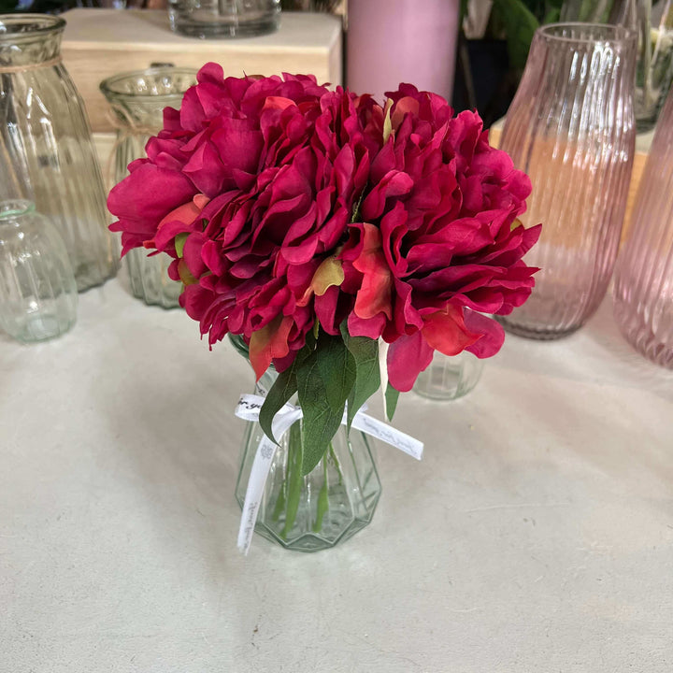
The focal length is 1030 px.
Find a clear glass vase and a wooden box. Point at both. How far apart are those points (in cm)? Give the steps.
Clear glass vase: at (574, 166), depth ≈ 84.1 cm
Wooden box: at (158, 44), depth ≈ 104.4 cm
Gap in the image plane ≈ 40.5 cm
Depth gap = 104.4 - 84.1 = 20.3 cm
Distance = sqrt(gap in the image plane^2 + depth gap^2) = sqrt(40.5^2 + 20.3^2) = 45.3 cm
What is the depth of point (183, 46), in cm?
104.0
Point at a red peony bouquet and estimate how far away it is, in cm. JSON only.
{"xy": [333, 236], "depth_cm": 57.8}
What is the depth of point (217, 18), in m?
1.047
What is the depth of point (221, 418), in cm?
83.0
